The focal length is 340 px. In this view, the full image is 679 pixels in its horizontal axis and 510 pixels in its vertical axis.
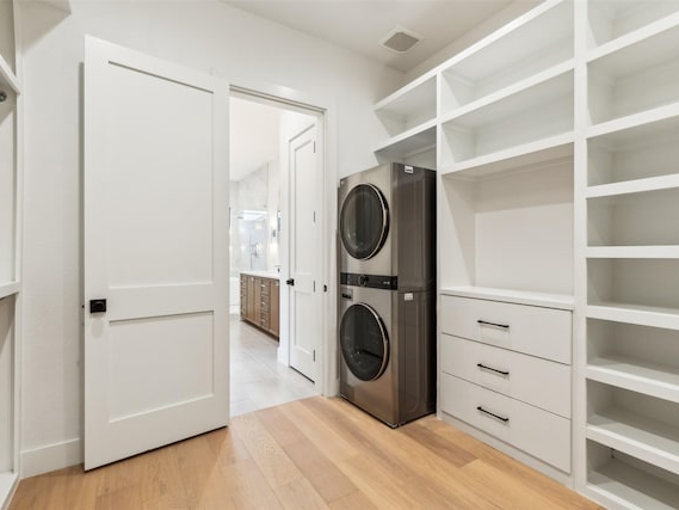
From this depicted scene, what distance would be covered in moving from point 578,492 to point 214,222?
97.4 inches

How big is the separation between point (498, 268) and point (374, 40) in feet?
6.76

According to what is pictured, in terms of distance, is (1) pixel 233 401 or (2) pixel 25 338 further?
(1) pixel 233 401

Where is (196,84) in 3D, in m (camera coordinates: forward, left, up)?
(2.18, 0.90, 1.07)

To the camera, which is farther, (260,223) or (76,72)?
(260,223)

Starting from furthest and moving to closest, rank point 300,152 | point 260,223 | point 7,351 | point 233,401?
1. point 260,223
2. point 300,152
3. point 233,401
4. point 7,351

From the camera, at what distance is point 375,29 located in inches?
104

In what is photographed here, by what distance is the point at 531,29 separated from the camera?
192 cm

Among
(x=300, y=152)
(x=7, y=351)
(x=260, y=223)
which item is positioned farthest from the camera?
(x=260, y=223)

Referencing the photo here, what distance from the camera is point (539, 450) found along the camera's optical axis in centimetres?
176

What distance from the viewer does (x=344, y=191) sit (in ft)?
8.94

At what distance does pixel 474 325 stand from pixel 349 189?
1.34m

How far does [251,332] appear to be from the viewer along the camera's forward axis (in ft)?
17.4

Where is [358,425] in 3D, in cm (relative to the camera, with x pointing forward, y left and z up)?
(232, -13, -116)

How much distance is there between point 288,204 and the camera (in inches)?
138

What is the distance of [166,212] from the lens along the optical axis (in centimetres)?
210

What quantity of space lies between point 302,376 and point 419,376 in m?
1.32

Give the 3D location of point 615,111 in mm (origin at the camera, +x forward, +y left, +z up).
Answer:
(1806, -1496, 776)

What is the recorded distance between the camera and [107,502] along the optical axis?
1644mm

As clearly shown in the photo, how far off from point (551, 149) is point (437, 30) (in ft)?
4.87

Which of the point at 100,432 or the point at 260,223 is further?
the point at 260,223

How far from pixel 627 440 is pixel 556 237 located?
113cm

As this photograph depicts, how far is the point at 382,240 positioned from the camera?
232 centimetres
